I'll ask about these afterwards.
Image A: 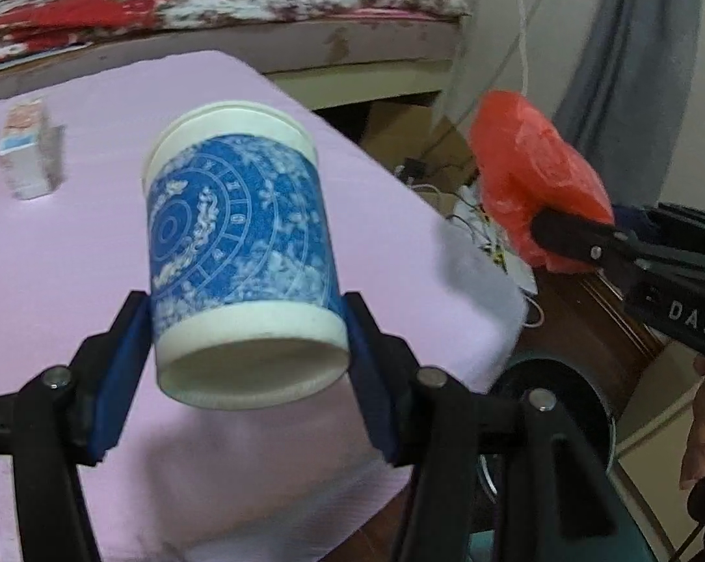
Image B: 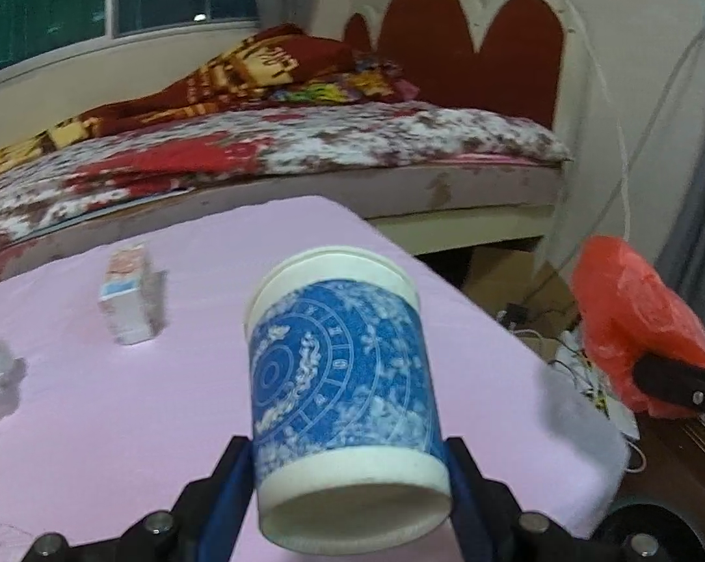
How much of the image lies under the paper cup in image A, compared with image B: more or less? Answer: more
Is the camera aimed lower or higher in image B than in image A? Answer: higher
